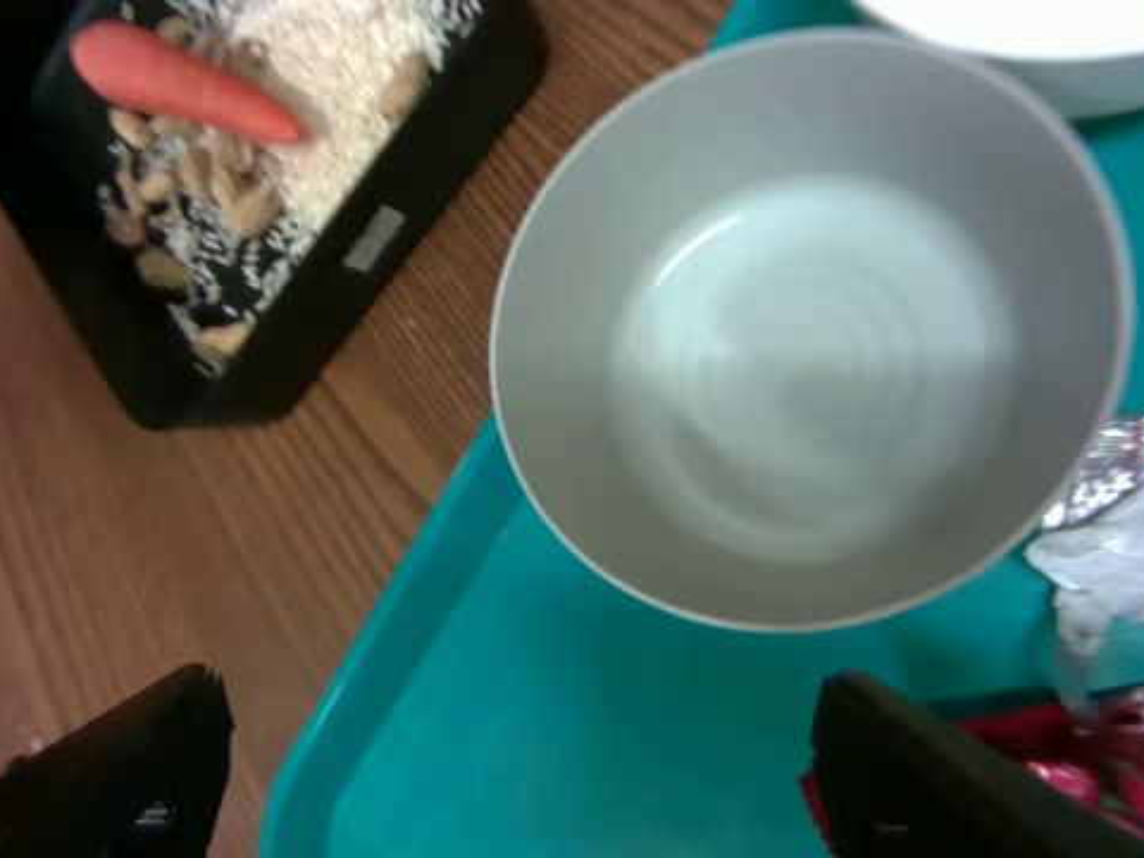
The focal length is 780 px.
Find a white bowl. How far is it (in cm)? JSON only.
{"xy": [809, 337], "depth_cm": 18.9}
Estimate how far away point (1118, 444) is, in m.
0.15
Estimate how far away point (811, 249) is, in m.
0.19
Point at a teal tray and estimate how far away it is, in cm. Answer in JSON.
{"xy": [551, 723], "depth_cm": 21.1}
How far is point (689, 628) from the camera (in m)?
0.20
